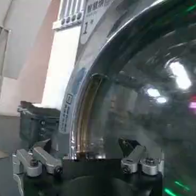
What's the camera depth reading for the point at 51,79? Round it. 209 cm
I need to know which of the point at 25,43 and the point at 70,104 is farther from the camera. the point at 25,43
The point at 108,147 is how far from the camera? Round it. 42 cm
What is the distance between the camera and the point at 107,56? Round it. 38 cm
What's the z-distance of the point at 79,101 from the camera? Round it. 40 cm
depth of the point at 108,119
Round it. 42 cm
